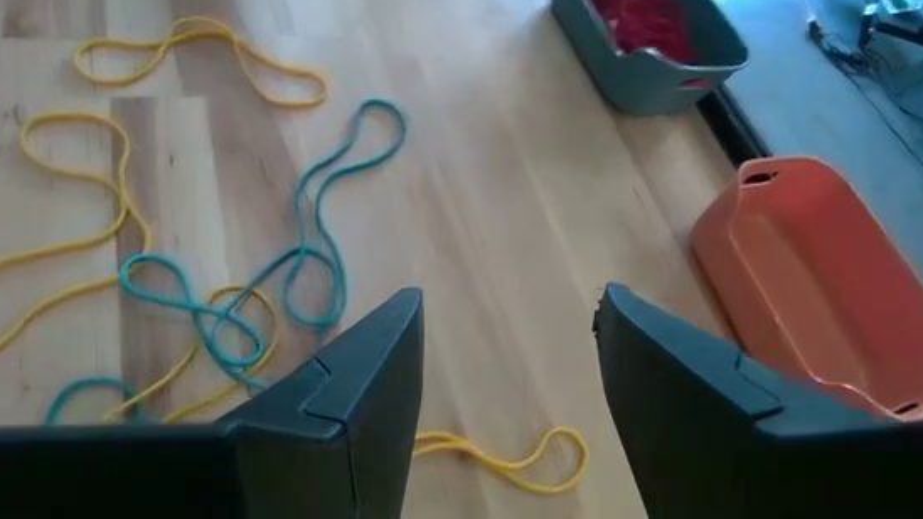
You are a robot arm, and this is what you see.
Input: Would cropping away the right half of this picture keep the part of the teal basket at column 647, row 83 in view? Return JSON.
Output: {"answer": "no"}
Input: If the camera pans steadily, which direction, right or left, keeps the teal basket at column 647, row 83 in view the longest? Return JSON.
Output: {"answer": "right"}
